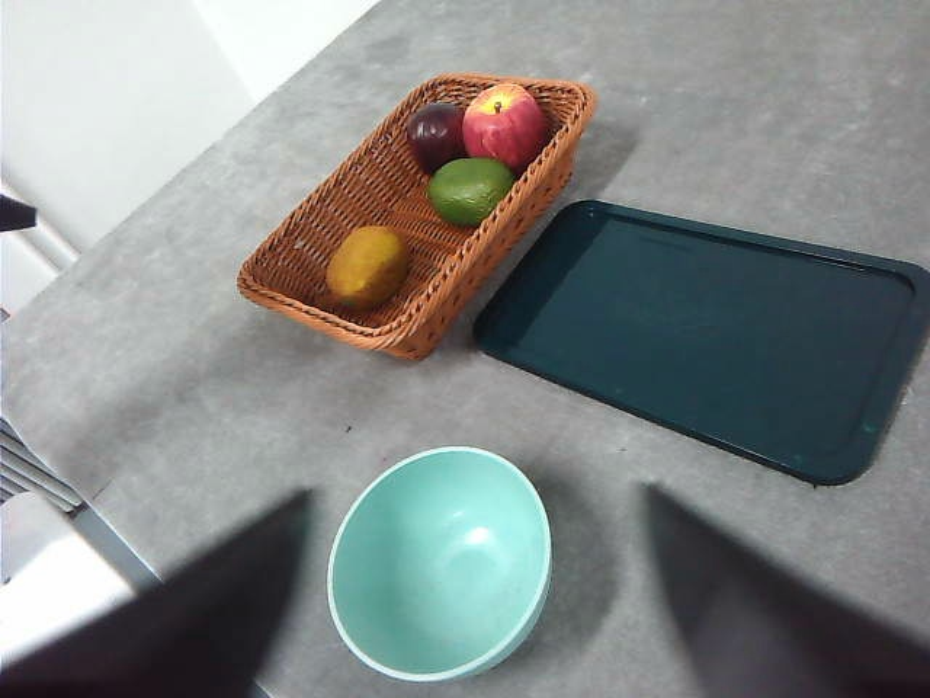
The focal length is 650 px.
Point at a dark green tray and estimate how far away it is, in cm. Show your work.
Position in the image: (712, 336)
Edges: (533, 244), (902, 390)
Size in pixels = sqrt((902 - 533)^2 + (390 - 244)^2) = 397 px
True size: about 27.0 cm
Distance = focal length * true size / size in pixels = 650 * 27.0 / 397 = 44.2 cm
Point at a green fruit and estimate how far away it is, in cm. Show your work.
Position in the image: (468, 188)
Edges: (439, 215), (495, 160)
Size in pixels = sqrt((495 - 439)^2 + (215 - 160)^2) = 78 px
True size: about 6.2 cm
Distance = focal length * true size / size in pixels = 650 * 6.2 / 78 = 51.7 cm
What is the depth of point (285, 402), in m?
0.512
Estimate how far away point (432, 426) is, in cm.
45.4
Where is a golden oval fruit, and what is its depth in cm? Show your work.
Position in the image: (366, 265)
Edges: (335, 299), (400, 234)
Size in pixels = sqrt((400 - 335)^2 + (299 - 234)^2) = 92 px
True size: about 7.1 cm
Distance = focal length * true size / size in pixels = 650 * 7.1 / 92 = 50.2 cm
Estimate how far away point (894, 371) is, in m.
0.369
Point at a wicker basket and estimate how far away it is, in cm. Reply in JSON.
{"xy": [313, 285], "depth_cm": 56.8}
